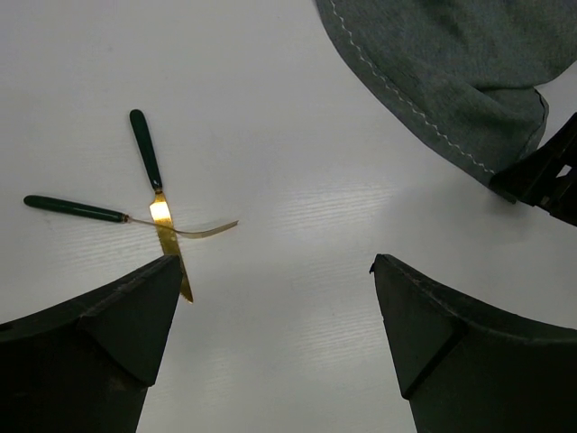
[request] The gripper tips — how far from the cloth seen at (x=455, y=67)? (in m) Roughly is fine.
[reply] about 0.42 meters
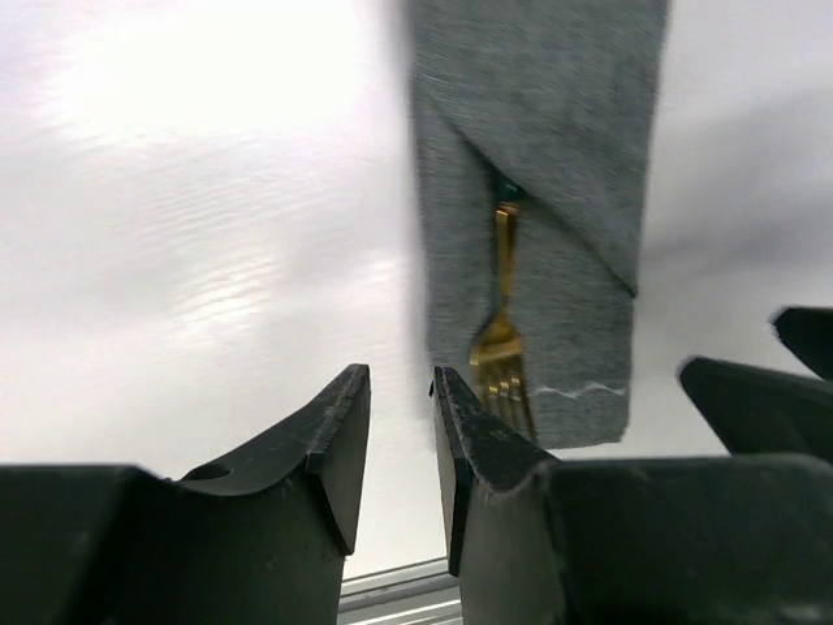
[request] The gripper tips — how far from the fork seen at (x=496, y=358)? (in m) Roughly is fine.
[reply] about 0.08 meters
